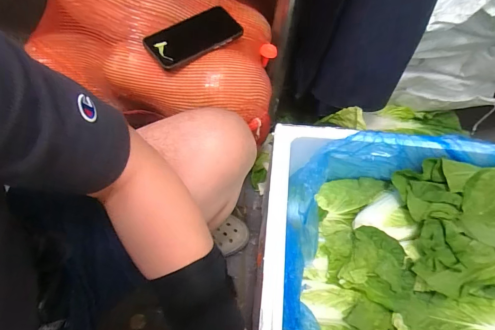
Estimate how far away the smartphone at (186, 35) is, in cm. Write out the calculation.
Opposite edges: (152, 57), (235, 19)
Actual size across the line of sight ≈ 15.6 cm
Apparent size = sqrt((235 - 152)^2 + (57 - 19)^2) = 91 px
Focal length ≈ 340 px
Distance = focal length * actual size / apparent size = 340 * 15.6 / 91 = 58.3 cm
